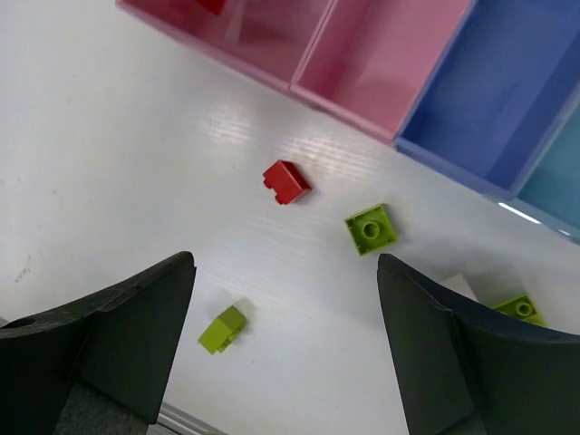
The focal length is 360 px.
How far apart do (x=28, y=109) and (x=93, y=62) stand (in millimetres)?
98

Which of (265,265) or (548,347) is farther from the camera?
(265,265)

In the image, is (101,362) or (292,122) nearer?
(101,362)

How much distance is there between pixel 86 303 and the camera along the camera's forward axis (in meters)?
0.09

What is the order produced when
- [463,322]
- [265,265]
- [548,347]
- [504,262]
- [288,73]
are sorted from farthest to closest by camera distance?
1. [265,265]
2. [288,73]
3. [504,262]
4. [463,322]
5. [548,347]

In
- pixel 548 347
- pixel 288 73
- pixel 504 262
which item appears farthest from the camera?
pixel 288 73

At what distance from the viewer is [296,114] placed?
0.30 m

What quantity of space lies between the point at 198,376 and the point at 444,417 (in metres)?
0.33

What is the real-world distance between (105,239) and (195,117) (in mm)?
163

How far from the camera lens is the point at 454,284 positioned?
25.1cm

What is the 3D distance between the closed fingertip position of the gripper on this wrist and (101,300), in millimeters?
73

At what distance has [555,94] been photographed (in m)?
0.22

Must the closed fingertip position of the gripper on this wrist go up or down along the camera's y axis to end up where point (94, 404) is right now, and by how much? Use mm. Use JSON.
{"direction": "down", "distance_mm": 24}

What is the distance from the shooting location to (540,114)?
0.734 ft

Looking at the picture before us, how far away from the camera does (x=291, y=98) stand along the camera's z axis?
0.30 meters

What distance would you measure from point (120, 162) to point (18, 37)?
181 millimetres

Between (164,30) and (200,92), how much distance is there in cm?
7.3

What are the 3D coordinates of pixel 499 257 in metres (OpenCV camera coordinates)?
(0.156, 0.033, 0.273)

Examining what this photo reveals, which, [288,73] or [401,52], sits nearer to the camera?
[401,52]

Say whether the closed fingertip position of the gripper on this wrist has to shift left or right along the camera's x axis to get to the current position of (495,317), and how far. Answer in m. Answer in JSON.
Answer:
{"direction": "right", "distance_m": 0.051}

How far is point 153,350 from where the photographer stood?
11.0 centimetres

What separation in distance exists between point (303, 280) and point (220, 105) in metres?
0.17

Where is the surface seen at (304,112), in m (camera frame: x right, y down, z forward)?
(0.005, -0.087, 0.303)

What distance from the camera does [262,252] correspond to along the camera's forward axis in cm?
32.4

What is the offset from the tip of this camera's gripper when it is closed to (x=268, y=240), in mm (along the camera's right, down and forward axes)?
(-21, 4, 173)

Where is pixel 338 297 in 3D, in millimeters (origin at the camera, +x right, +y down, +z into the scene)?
(35, 72, 310)

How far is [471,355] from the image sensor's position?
6.9 centimetres
